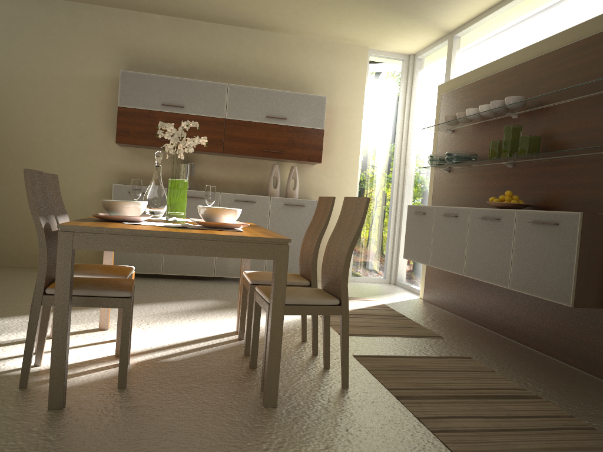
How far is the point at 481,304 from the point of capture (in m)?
4.62

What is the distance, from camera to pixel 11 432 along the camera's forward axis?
1.99m

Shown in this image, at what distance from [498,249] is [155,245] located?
2627mm

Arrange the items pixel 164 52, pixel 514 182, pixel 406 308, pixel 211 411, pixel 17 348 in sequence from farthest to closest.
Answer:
pixel 164 52, pixel 406 308, pixel 514 182, pixel 17 348, pixel 211 411

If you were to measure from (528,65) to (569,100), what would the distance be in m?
0.65

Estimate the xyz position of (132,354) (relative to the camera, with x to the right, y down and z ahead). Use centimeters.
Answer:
(-99, 75, 305)

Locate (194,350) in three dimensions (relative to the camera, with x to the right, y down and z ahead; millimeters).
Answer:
(-661, 771, 3231)

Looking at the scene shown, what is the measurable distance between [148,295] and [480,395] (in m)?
3.16

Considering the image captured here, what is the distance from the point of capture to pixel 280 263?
2400 mm

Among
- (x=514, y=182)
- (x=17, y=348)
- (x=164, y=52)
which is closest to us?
(x=17, y=348)

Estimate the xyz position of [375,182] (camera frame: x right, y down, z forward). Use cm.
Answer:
(96, -57, 680)

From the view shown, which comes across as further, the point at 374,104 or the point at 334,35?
the point at 374,104

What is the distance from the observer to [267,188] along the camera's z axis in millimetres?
6384

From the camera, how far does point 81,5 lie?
581cm

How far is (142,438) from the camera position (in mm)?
2022

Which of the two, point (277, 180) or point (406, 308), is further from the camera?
point (277, 180)

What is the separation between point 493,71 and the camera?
4765mm

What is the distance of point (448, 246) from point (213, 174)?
2.97 meters

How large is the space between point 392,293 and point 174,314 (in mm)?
2817

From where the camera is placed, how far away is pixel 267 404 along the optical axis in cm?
242

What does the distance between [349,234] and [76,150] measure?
168 inches

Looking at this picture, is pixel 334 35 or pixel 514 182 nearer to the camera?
pixel 514 182

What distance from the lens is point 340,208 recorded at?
21.6 ft
